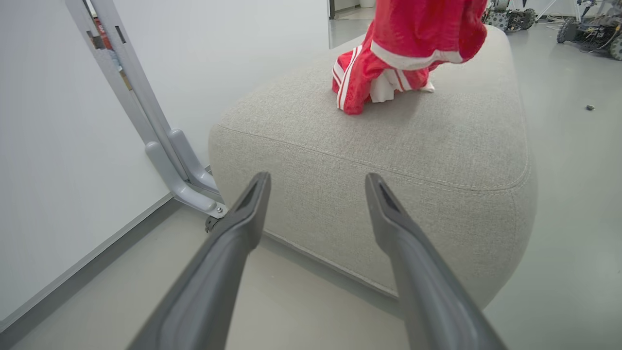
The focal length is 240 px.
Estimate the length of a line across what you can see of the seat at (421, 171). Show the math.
Physical size ~ 52.1 cm
Edges: (218, 187), (536, 163)
Size in pixels = sqrt((536 - 218)**2 + (187 - 163)**2) = 319 px
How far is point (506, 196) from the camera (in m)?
0.257
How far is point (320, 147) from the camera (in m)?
0.344
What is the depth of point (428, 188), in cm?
27.8
